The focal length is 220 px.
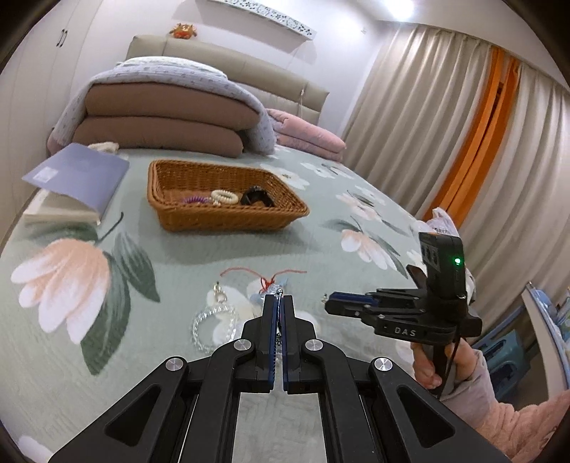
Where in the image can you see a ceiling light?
(402,5)

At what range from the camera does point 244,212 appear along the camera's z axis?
1.079ft

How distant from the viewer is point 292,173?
2.777ft

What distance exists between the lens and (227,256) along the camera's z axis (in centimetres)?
32.7

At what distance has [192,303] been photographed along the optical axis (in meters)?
0.238

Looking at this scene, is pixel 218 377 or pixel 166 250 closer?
pixel 218 377

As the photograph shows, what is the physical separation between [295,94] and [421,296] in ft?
6.851

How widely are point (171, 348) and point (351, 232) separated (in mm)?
516

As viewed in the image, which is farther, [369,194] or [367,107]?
[367,107]

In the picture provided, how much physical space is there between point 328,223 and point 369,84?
7.789 feet

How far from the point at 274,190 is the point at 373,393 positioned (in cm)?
47.1

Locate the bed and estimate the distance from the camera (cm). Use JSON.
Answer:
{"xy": [320, 228], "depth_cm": 52.4}

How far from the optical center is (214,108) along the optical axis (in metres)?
0.620

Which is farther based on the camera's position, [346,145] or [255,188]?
[346,145]

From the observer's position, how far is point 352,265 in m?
0.439

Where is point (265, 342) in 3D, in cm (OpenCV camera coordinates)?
(-0.6, 3.9, 8.1)

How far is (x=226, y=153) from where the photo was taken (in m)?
0.729

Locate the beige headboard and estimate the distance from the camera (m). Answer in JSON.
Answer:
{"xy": [228, 64], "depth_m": 1.275}

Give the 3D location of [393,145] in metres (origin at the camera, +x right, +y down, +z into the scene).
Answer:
(1.091, -0.952, 1.780)

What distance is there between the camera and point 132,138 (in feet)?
1.657
